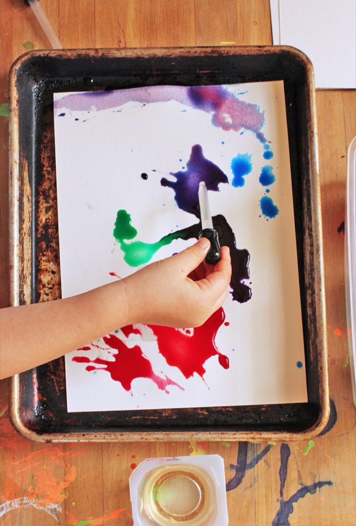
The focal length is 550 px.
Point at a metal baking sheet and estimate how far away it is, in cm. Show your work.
Position in the image: (44, 239)
Edges: (132, 49), (180, 437)
Size in the image = sqrt((180 - 132)^2 + (437 - 49)^2) = 391 px
True size: about 36.7 cm
Distance from the camera = focal length * true size / size in the image = 550 * 36.7 / 391 = 51.6 cm
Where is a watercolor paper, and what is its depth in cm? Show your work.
Position in the image: (160, 220)
Edges: (157, 86), (207, 404)
Size in the image = sqrt((207 - 157)^2 + (404 - 86)^2) = 322 px
True size: about 30.6 cm
Distance from the camera = focal length * true size / size in the image = 550 * 30.6 / 322 = 52.3 cm
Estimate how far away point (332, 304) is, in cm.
52.4
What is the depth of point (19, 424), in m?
0.497
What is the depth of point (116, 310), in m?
0.446
